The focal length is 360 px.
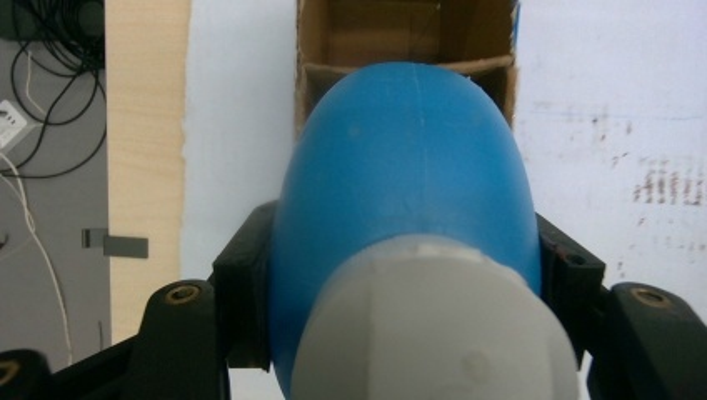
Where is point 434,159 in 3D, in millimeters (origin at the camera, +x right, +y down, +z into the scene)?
(16, -8, 73)

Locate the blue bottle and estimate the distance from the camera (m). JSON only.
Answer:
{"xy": [404, 192], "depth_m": 0.070}

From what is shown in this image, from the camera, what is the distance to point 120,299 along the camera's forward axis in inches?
14.57

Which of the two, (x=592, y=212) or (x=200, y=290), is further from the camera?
(x=592, y=212)

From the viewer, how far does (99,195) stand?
1.03 meters

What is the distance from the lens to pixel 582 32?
31.6cm

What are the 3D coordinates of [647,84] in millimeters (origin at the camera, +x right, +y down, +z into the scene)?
(262, -104, 320)

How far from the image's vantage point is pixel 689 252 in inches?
13.19

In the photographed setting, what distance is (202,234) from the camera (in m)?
0.35

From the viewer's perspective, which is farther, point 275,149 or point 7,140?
point 7,140

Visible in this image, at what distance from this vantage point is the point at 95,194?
103.1 centimetres

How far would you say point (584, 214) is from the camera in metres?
0.33

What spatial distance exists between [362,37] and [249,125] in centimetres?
12.9

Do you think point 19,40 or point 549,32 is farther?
point 19,40

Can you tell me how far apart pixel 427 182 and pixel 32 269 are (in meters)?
1.40

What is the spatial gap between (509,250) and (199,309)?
6.0cm

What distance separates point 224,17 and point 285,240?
0.32 meters

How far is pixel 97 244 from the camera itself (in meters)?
0.38
